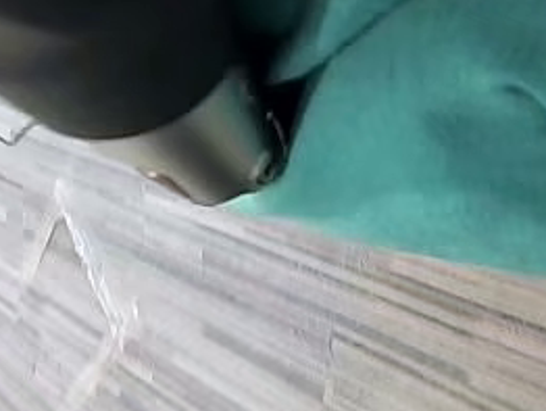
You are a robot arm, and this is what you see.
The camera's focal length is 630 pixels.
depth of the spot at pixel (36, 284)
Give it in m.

1.277

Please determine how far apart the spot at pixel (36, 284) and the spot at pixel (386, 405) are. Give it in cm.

81.1

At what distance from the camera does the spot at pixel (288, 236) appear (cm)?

77.6

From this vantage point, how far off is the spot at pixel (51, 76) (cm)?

6.0

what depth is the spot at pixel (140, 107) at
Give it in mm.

67

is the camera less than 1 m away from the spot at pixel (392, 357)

yes

